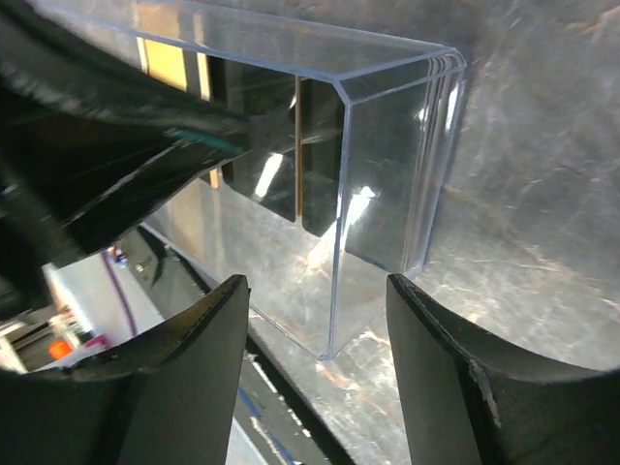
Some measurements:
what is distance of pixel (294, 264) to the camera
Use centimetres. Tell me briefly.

I'd say 24.3 cm.

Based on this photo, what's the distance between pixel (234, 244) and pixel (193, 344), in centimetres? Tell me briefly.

Estimated: 19.7 cm.

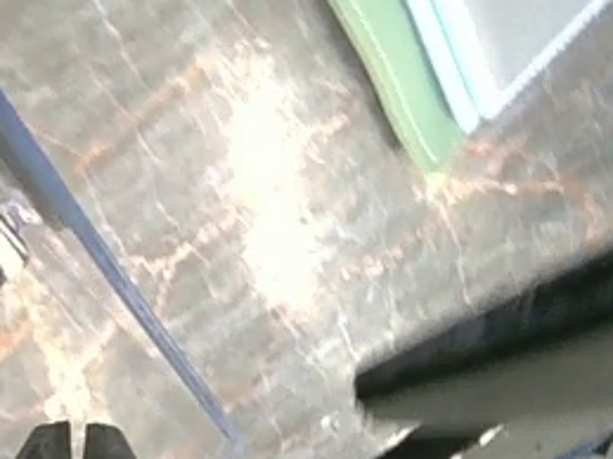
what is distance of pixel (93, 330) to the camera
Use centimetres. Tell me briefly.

I'd say 21.0 cm.

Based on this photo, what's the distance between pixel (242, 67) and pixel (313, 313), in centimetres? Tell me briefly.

Estimated: 8.3 cm.

